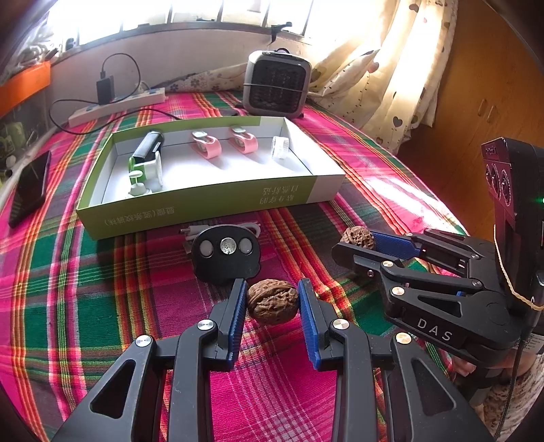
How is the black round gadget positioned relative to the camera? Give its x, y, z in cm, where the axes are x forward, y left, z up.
(12.6, 2.8, -1.3)

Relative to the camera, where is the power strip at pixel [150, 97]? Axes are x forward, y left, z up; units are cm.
(33.8, 27.2, 29.9)

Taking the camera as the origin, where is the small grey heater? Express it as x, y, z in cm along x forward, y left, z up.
(30.6, -0.8, 26.6)

